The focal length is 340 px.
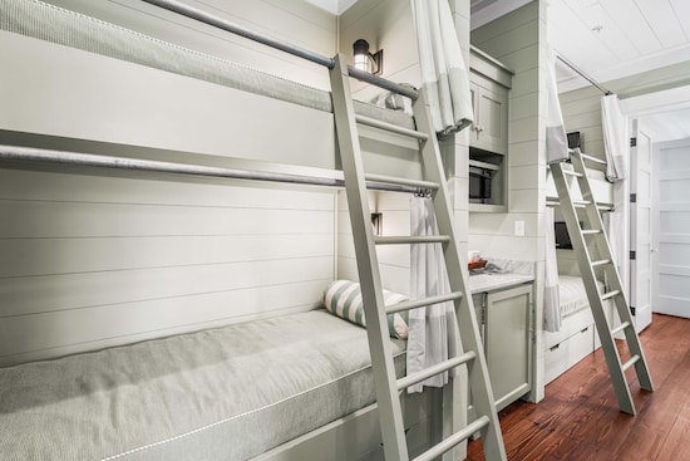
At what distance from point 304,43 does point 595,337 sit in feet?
12.0

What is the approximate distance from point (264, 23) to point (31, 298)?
6.66 ft

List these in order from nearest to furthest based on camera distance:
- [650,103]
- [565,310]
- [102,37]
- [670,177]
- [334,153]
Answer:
[102,37], [334,153], [565,310], [650,103], [670,177]

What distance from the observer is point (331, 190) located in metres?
2.57

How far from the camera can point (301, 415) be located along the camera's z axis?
4.25 feet

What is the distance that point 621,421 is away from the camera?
6.67 feet

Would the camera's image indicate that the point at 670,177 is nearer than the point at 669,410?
No

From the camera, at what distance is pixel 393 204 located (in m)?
2.03

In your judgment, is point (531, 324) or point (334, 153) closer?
point (334, 153)

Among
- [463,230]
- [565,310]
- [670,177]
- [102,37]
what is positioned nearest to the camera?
[102,37]

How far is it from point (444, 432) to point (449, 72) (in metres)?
1.80

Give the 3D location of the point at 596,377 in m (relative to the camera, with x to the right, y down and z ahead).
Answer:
(1.98, 1.15, 2.62)

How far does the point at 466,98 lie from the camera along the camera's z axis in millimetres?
1505

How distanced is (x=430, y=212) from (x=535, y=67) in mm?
1575

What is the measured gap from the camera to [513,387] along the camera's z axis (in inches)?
84.8

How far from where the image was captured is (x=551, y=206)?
2.40 m

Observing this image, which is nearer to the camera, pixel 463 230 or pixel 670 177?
pixel 463 230

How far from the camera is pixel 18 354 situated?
5.25 ft

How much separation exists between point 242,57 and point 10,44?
1.57m

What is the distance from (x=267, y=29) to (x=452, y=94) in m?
1.46

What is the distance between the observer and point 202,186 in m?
2.03

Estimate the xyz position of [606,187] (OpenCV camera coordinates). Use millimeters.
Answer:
(2679, -440, 3332)

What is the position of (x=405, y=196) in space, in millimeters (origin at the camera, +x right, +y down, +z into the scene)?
(358, -201, 1946)
